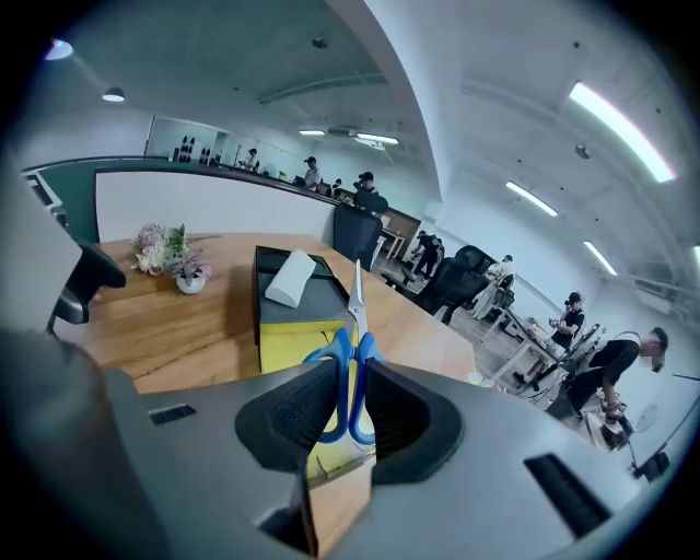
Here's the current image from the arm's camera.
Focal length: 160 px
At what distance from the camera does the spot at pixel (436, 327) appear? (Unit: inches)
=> 23.1 inches
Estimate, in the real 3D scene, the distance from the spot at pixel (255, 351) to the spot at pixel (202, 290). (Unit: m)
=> 0.196 meters
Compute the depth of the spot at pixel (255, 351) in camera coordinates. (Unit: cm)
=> 24.9 centimeters
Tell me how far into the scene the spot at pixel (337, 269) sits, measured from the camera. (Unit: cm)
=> 67.5 centimeters
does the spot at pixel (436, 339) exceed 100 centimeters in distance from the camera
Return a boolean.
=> False
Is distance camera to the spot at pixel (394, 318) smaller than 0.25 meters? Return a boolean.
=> False
